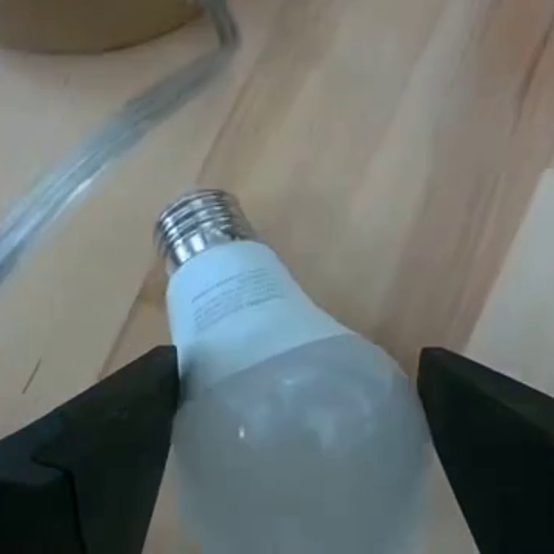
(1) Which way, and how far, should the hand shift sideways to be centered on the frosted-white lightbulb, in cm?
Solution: Left: 0.4 cm.
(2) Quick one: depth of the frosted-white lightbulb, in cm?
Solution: 8.9 cm.
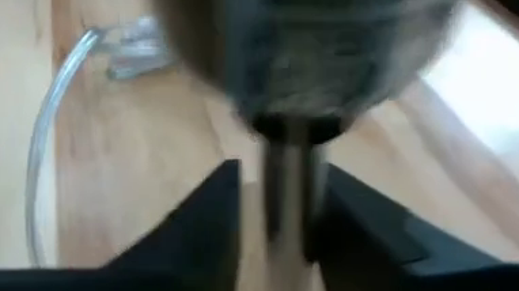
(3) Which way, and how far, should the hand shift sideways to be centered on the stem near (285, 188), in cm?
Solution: Left: 0.3 cm.
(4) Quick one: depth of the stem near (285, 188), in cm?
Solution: 8.5 cm.
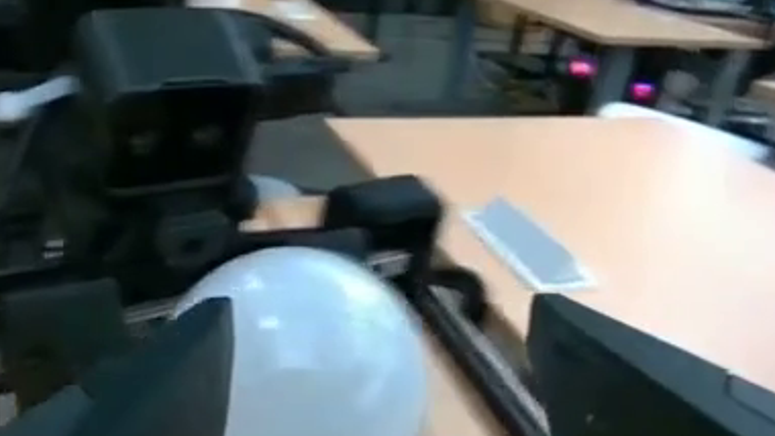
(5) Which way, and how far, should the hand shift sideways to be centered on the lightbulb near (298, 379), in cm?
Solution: Left: 1.8 cm.
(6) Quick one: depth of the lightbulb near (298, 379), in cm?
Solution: 12.9 cm.
